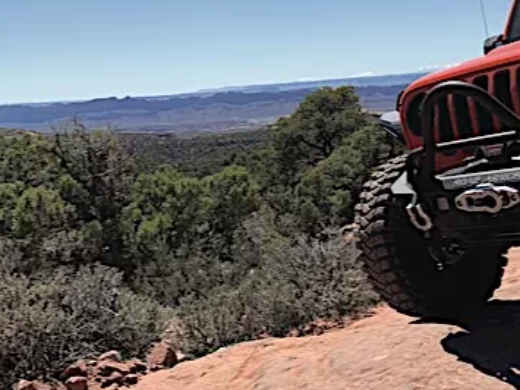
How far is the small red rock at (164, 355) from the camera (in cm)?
614.8
